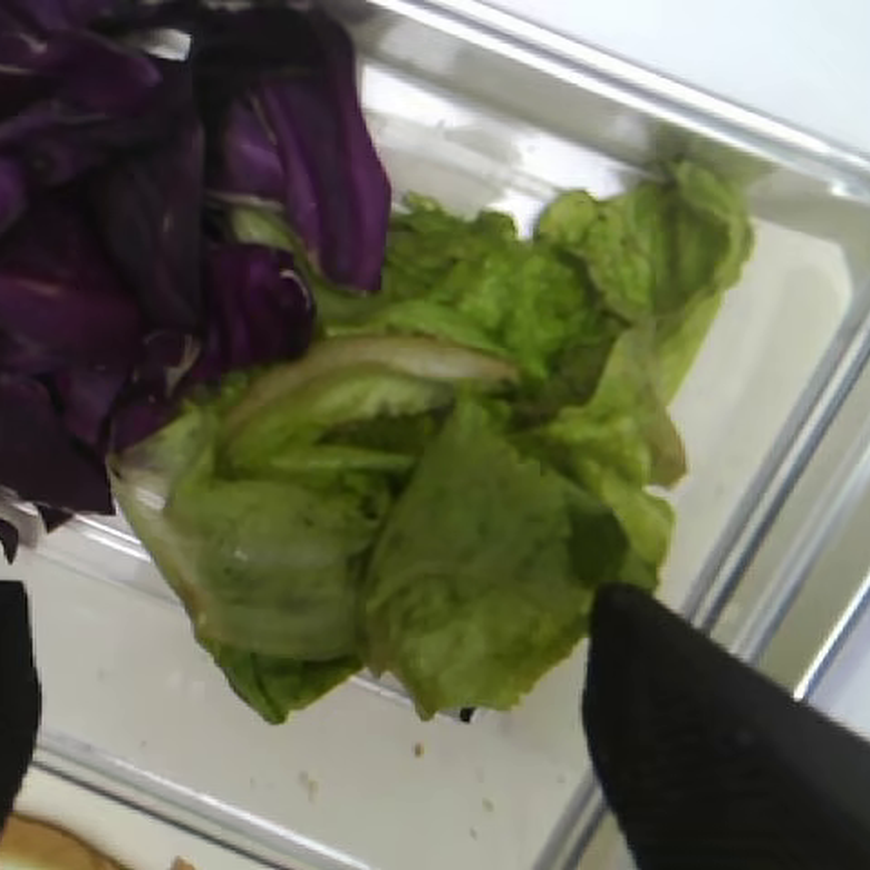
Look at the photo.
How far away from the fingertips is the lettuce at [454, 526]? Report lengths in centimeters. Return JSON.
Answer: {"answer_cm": 3.5}
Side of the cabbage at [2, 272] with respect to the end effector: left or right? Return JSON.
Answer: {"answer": "left"}
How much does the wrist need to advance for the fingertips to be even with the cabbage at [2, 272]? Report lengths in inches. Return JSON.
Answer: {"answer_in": 1.7}
